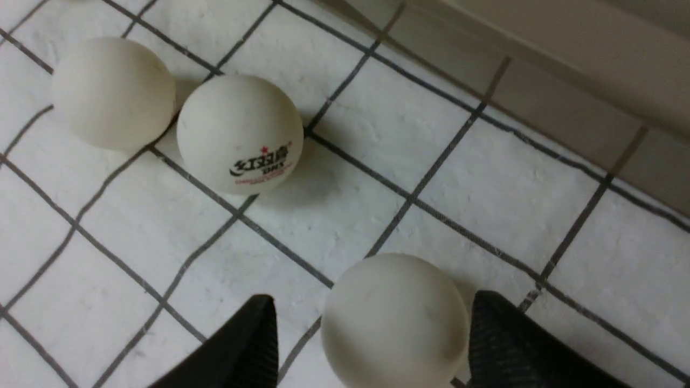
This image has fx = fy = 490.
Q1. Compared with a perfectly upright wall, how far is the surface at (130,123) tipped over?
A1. 18 deg

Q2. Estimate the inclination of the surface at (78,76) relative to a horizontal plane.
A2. 13 deg

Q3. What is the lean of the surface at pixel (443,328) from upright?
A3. 50 deg

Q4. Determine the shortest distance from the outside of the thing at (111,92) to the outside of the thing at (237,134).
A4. 0.9 inches

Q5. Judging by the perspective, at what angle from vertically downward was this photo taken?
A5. 22 deg

